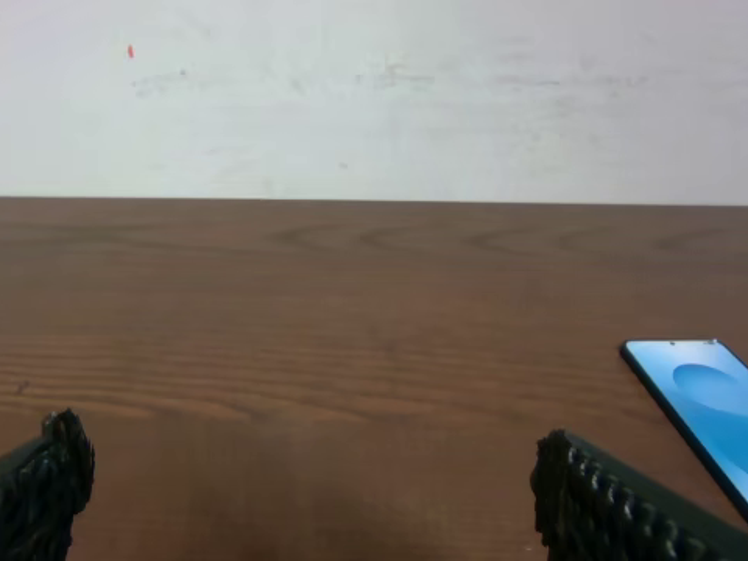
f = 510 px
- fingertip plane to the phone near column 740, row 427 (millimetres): 164
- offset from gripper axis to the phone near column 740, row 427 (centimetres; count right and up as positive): (26, -14)
